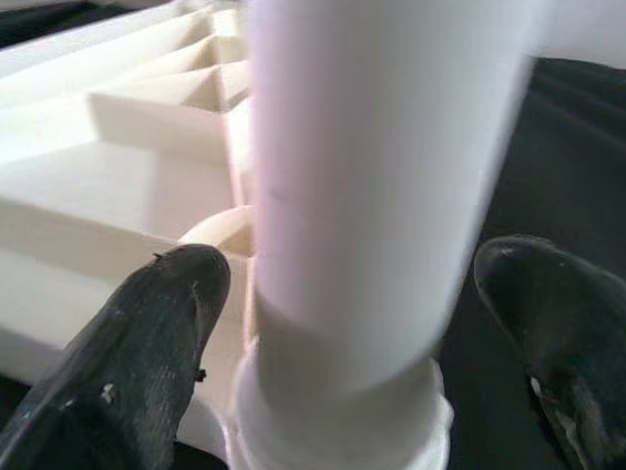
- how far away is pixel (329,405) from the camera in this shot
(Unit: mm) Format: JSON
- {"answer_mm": 81}
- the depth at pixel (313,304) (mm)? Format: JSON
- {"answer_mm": 71}
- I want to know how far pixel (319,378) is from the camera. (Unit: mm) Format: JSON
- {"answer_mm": 78}
